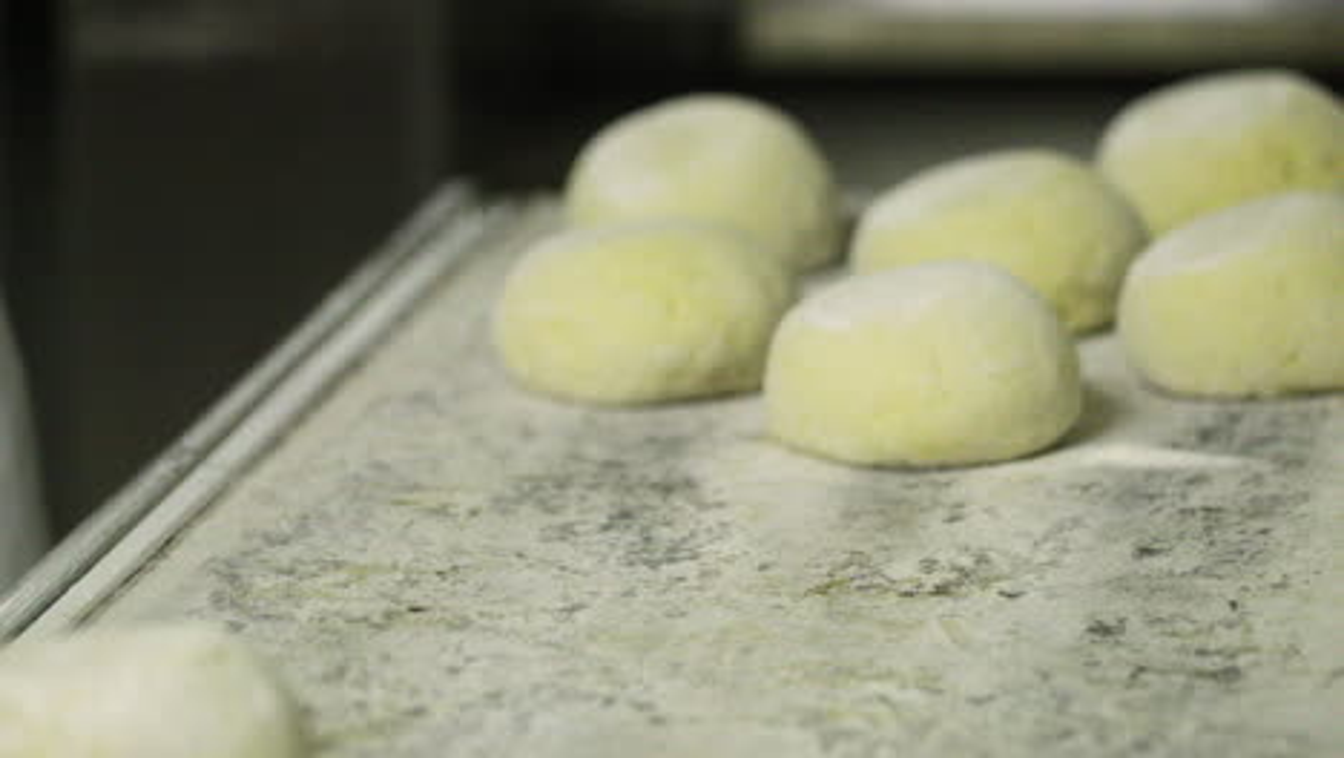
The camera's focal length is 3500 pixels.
Is pixel 983,202 nearer the camera than pixel 432,615, or is it the reverse? Tell me briefly.
Pixel 432,615 is nearer.
If you stretched a string from the dough ball located at 923,368 straight to pixel 825,621, how long would it be, in centimetres? A rough figure will do. Tell me briefly.
I'd say 12 centimetres.
camera to the dough ball located at 923,368 distance pls
[centimetres] A rough figure will do. Tell me briefly.
I'd say 96 centimetres.
Report the point-to-point distance between pixel 983,202 and pixel 432,615. [centimetres] A rough figure will do. Tell me briefly.
28 centimetres
What depth would a depth sensor at the camera report for pixel 4,380, in centimetres? A rough figure will do. Tell me briefly.
95 centimetres, roughly.
